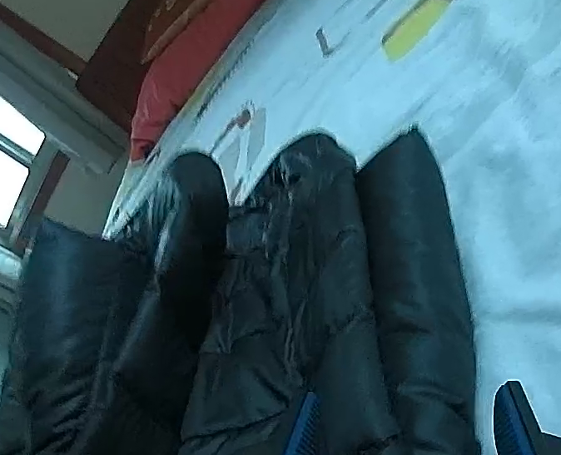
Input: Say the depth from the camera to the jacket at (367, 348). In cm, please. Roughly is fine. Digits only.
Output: 13
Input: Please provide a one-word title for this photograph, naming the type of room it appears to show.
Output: Bedroom
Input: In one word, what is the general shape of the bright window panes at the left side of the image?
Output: Rectangular
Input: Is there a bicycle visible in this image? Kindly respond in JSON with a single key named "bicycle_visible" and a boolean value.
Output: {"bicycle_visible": false}
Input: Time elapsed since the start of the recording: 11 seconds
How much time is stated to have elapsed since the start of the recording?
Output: 11 seconds
